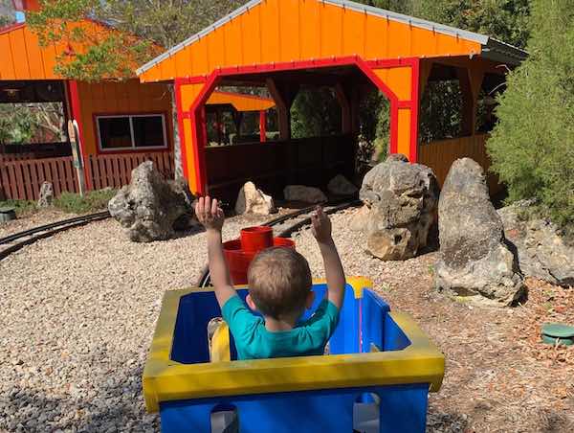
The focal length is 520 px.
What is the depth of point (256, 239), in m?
4.637
